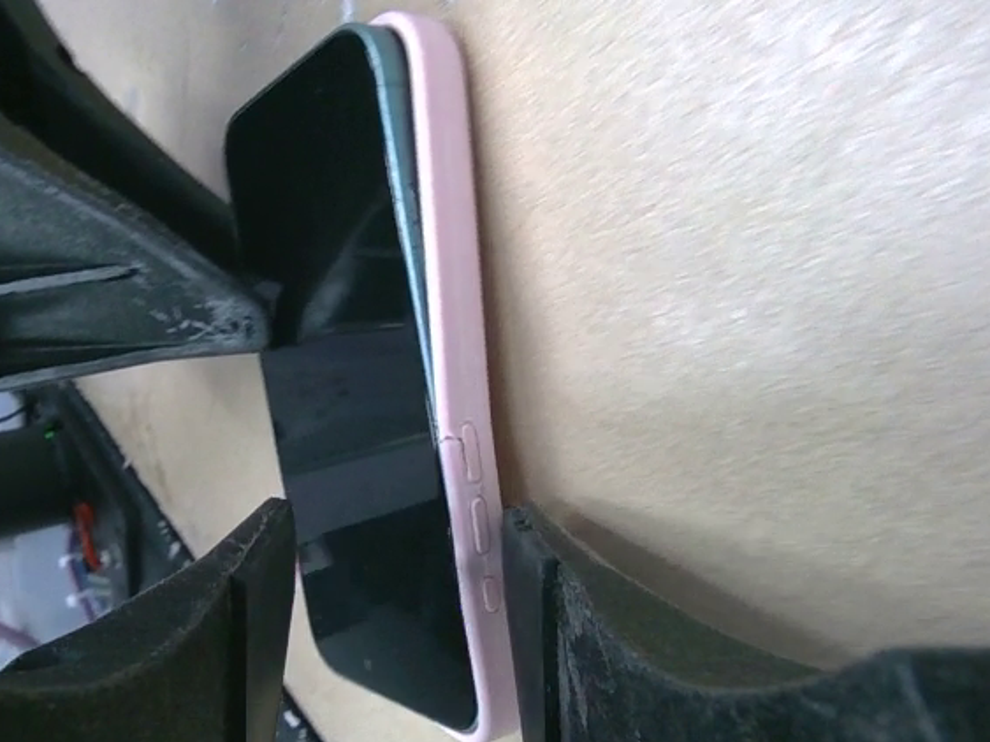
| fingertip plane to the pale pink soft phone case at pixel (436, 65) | 0.061 meters |
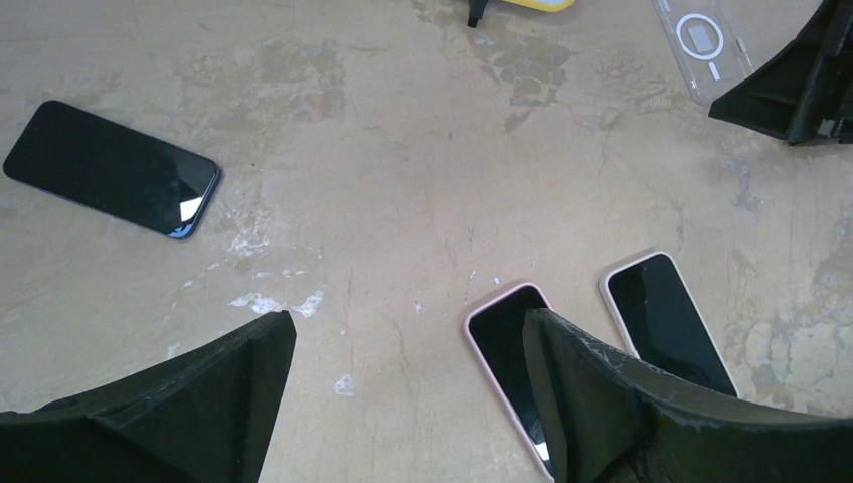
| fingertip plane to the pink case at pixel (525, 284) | 0.139 meters |
